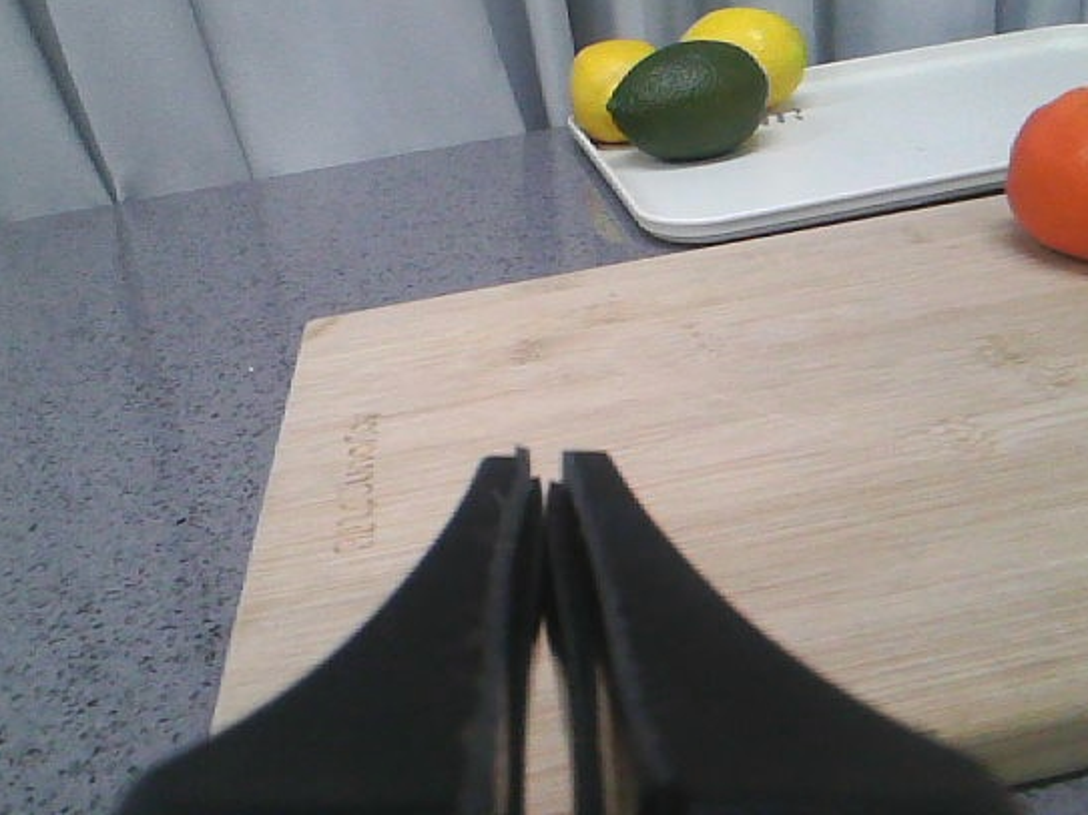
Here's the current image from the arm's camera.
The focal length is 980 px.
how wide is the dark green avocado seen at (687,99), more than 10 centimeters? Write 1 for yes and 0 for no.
0
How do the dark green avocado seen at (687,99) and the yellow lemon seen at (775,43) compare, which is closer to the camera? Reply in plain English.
The dark green avocado, I think.
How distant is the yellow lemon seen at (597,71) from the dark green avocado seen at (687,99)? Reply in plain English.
About 8.5 centimeters, straight-line.
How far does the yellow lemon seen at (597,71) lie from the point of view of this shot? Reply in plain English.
It's about 58.1 centimeters away.
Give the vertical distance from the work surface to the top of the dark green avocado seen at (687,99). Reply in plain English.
It reaches 5.7 centimeters.
